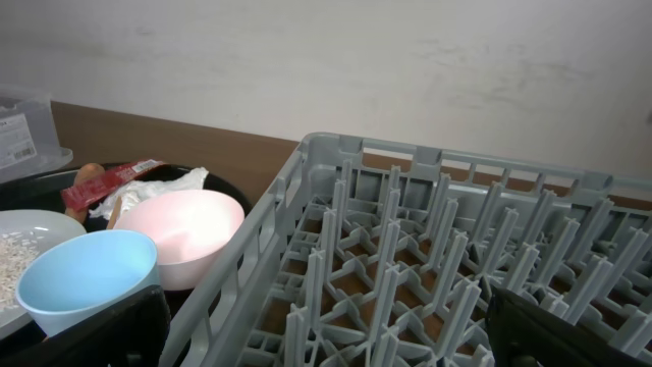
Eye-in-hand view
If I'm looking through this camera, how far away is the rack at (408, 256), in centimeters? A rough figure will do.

36 cm.

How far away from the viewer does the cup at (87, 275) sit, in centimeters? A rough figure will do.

23 cm.

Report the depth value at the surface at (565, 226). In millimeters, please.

312 mm.

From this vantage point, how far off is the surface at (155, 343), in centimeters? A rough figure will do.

9 cm.

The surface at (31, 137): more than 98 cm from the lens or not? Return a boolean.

False

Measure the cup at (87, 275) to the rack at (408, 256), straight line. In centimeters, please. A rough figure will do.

29 cm.

